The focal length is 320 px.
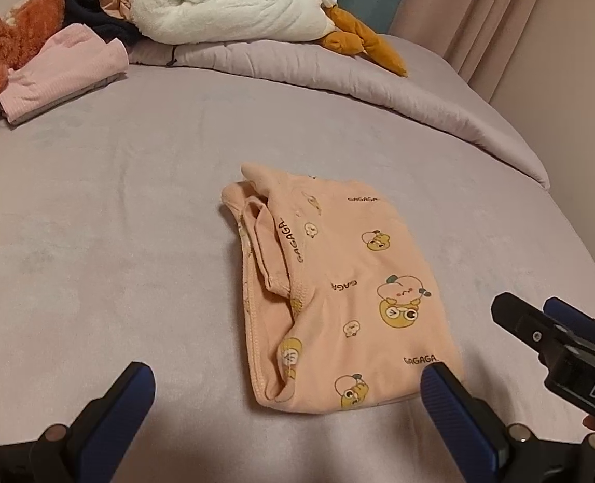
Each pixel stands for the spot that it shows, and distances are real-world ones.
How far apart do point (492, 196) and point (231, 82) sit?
55.7cm

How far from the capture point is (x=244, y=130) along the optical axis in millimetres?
435

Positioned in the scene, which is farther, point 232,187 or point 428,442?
point 232,187

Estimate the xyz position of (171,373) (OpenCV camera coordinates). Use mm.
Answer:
(-84, 87, 187)

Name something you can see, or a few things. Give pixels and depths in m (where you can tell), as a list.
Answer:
- small peach garment (332, 294): 0.232 m
- folded quilt (369, 76): 0.626 m
- lilac bed sheet (83, 257): 0.227 m
- white plush goose (229, 3)

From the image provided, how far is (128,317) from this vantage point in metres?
0.20

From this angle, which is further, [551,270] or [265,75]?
[265,75]

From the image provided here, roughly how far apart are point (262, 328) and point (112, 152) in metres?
0.29

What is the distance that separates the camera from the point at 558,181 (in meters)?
1.01

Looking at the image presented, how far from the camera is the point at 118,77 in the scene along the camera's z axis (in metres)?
0.49

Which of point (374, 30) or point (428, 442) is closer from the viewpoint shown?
point (428, 442)

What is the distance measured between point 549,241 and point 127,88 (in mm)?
874

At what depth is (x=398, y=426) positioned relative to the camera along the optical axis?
19.9cm

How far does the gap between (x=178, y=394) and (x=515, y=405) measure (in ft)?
1.03

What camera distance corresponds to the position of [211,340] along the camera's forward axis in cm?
21.2

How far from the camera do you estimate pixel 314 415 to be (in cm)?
19.2

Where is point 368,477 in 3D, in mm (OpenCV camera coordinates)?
(49, 156, 167)

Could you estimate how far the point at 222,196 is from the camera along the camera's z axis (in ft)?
0.97
